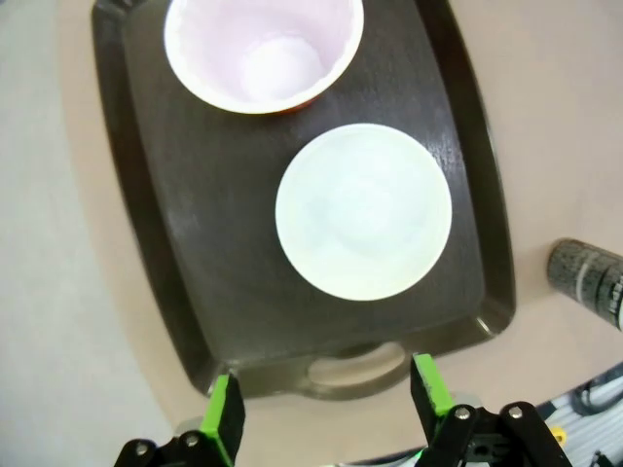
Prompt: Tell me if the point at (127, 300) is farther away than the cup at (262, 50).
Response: Yes.

